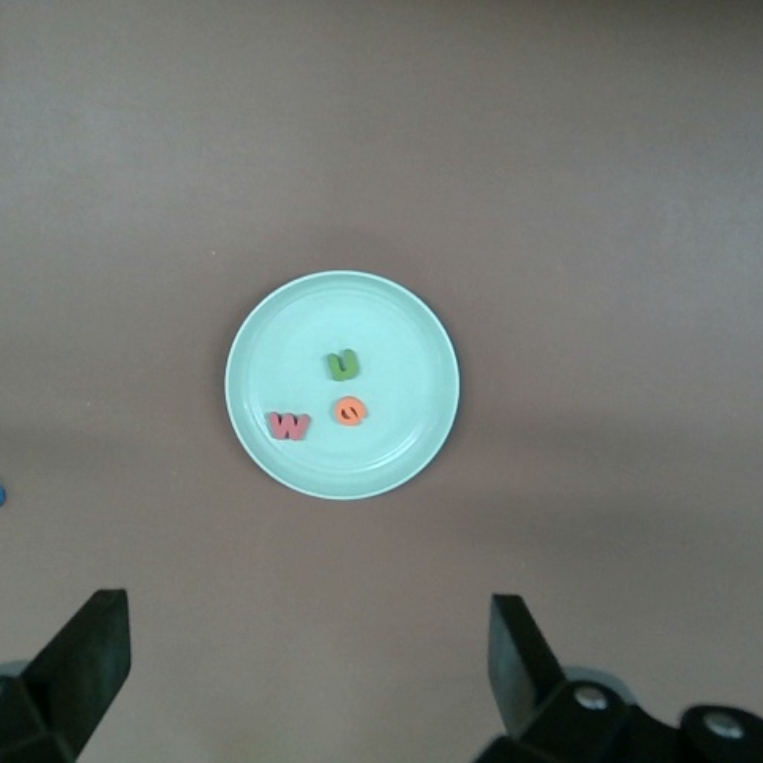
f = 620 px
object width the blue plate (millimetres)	199
